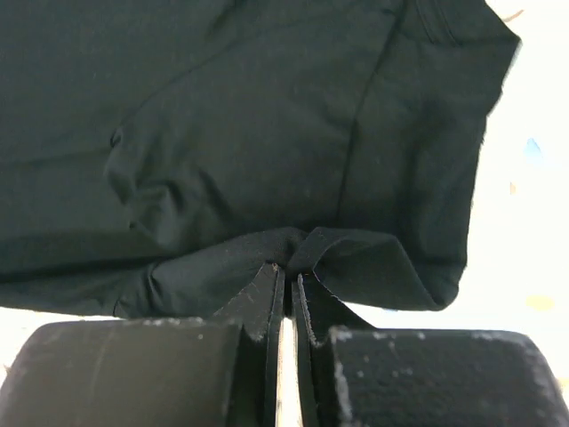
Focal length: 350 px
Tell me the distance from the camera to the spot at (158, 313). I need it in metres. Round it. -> 0.27 m.
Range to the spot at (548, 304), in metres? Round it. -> 0.23 m.
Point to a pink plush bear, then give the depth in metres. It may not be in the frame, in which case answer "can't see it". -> can't see it
